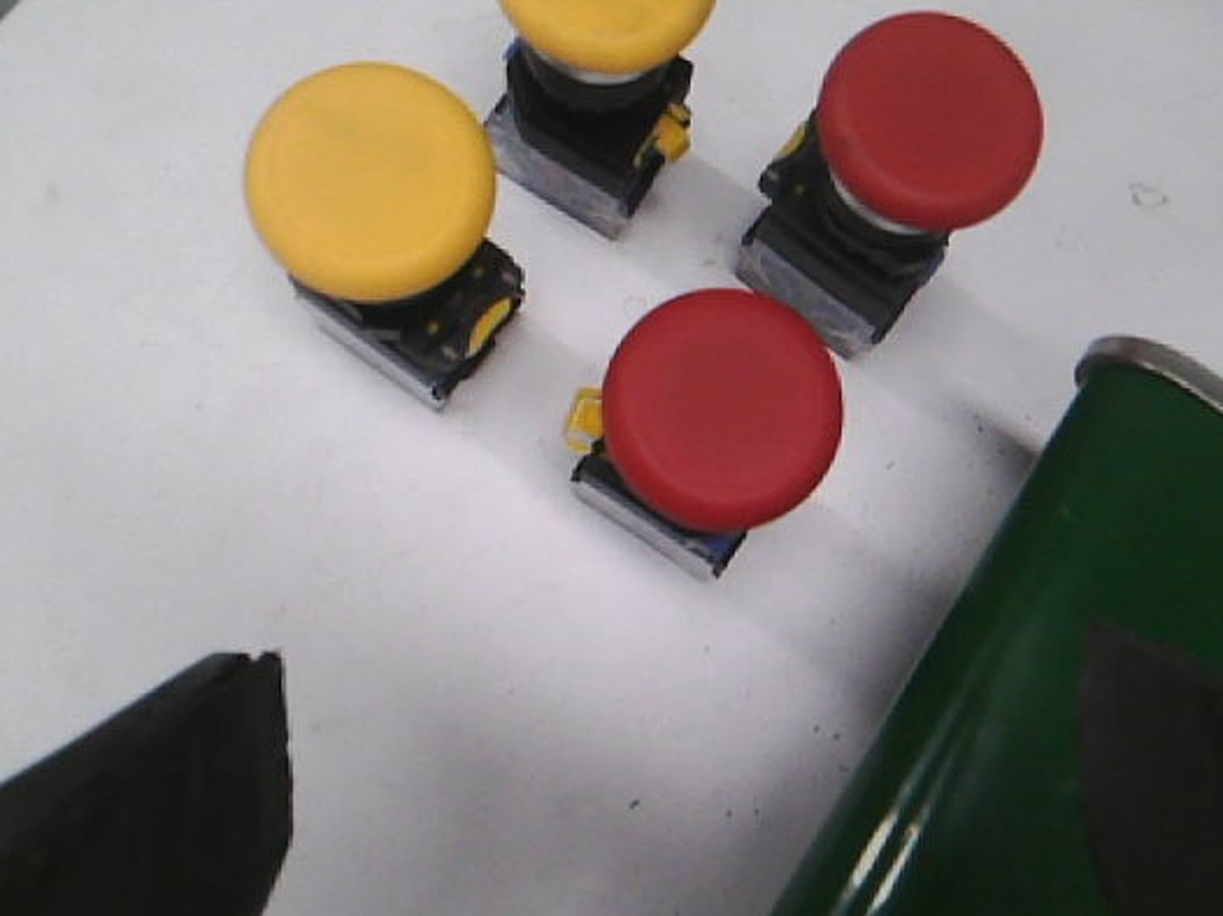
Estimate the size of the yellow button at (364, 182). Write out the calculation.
Actual size ≈ 3.7 cm
Edge pixels: (247, 182), (494, 182)
Size in pixels = 494 − 247 = 247 px
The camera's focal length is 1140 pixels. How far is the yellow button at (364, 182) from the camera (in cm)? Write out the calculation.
Depth = focal length × actual size ÷ size in pixels = 1140 × 3.7 ÷ 247 = 17.1 cm
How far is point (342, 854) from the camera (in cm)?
22.6
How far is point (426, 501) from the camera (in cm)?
24.1
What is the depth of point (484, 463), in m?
0.24
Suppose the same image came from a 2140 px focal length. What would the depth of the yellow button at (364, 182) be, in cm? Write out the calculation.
Depth = focal length × actual size ÷ size in pixels = 2140 × 3.7 ÷ 247 = 32.1 cm
